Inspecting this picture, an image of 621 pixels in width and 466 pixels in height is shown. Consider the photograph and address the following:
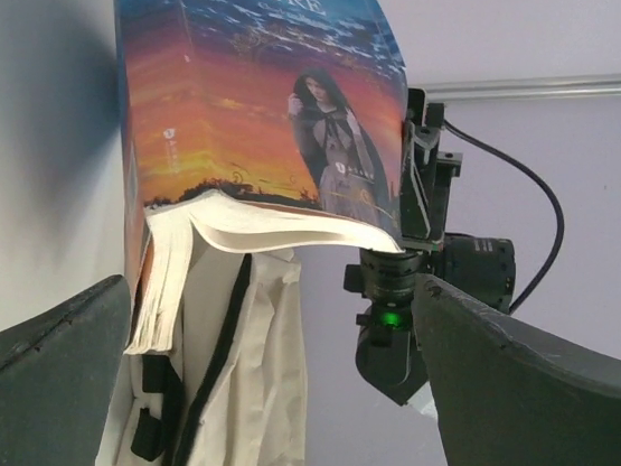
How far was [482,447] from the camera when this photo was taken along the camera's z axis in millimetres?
104

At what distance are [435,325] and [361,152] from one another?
0.10 meters

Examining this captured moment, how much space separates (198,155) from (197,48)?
50 mm

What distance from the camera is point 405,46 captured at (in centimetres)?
80.6

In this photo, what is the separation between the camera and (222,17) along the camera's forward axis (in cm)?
19.7

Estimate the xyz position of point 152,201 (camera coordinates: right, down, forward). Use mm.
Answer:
(-49, -10, 145)

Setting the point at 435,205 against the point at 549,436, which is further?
the point at 435,205

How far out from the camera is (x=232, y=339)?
1.151 ft

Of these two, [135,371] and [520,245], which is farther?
[520,245]

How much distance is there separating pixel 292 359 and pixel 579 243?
560 mm

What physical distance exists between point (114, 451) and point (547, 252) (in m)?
0.79

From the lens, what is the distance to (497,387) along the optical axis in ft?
0.32

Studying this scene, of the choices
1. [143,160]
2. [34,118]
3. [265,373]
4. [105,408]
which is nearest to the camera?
[105,408]

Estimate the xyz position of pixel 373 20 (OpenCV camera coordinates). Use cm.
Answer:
(3.5, -12.1, 27.6)

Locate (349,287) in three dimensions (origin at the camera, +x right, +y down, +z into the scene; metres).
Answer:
(0.034, 0.049, 0.441)

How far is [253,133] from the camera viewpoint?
17.3 centimetres

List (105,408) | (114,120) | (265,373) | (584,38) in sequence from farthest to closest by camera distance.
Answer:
(584,38)
(265,373)
(114,120)
(105,408)

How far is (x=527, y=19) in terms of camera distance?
0.74 meters

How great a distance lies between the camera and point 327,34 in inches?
9.41

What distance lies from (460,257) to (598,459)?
1.081 feet

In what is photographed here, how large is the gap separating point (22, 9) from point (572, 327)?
90.0 cm

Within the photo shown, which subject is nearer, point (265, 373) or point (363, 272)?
point (363, 272)

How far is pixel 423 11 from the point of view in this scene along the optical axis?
719mm
